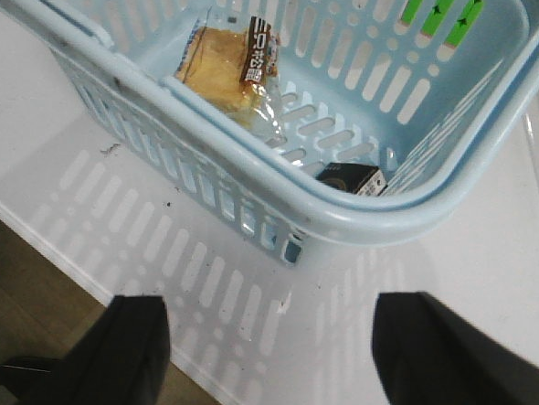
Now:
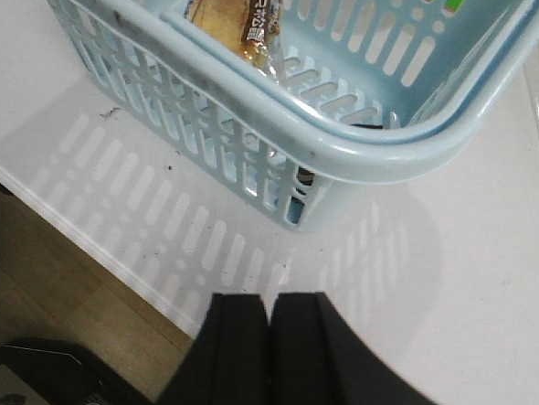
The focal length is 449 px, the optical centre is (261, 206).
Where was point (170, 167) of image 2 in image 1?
[169, 204]
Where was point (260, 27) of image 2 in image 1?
[258, 68]
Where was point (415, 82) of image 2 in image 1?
[411, 121]
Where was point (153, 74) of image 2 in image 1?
[152, 124]
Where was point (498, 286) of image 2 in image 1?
[494, 324]
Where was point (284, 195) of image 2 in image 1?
[281, 240]
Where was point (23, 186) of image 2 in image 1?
[23, 223]
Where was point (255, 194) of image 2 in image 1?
[253, 231]
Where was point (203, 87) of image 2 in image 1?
[201, 150]
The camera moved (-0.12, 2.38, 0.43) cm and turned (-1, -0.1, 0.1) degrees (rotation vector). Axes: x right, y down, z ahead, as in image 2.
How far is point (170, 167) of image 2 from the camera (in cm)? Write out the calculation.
Match in image 1: (169, 204)
Lens distortion: small
With the camera's turn undone = (169, 204) rotated by (1, 0.1, -0.1) degrees = (170, 196)
Disparity in y = 196 - 167 = 29 px
Pixels from centre = 196 - 206 = -10 px
Depth = (focal length * move down - pixels from centre * move ahead) / disparity = (449 * 2.38 - (-10) * 0.43) / 29 = (1068.62 - (-4.3)) / 29 = 1072.92 / 29 = 37.0 cm
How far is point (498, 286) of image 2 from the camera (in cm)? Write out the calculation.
Match in image 1: (494, 324)
Lens distortion: small
With the camera's turn undone = (494, 324) rotated by (1, 0.1, -0.1) degrees = (494, 315)
Disparity in y = 315 - 286 = 29 px
Pixels from centre = 315 - 206 = 109 px
Depth = (focal length * move down - pixels from centre * move ahead) / disparity = (449 * 2.38 - 109 * 0.43) / 29 = (1068.62 - 46.87) / 29 = 1021.75 / 29 = 35.2 cm
